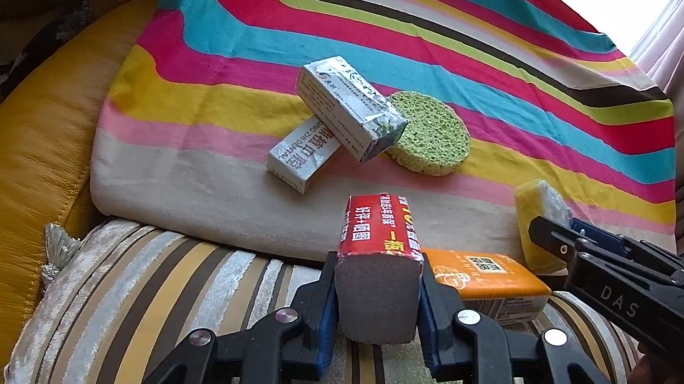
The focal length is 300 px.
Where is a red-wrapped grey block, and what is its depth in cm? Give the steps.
Location: (377, 268)
Edges: (336, 263), (421, 273)
Size in pixels = sqrt((421 - 336)^2 + (273 - 263)^2) = 86 px
True size ≈ 2.7 cm
Distance from the camera = focal length * true size / size in pixels = 300 * 2.7 / 86 = 9.4 cm
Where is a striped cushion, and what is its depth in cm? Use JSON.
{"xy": [141, 282], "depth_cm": 9.1}
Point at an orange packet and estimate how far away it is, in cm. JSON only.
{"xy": [490, 282], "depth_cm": 12.9}
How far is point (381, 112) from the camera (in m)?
0.18
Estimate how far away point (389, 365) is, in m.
0.10
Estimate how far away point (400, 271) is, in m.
0.09
